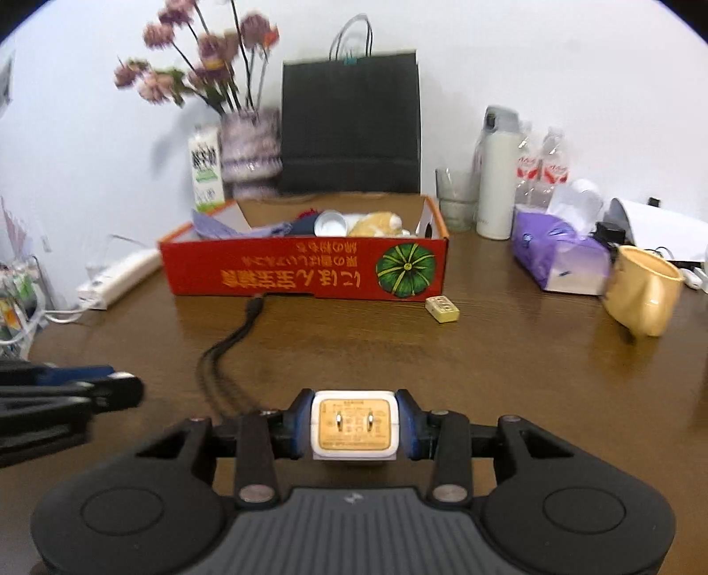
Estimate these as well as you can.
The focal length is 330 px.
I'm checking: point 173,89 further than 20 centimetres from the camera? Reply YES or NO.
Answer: YES.
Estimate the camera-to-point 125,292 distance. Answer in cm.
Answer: 38.1
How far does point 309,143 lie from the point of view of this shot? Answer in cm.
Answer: 52.8
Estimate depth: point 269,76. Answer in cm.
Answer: 54.1
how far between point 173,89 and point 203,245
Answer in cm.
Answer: 41.0
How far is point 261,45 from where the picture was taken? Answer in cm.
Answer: 37.6
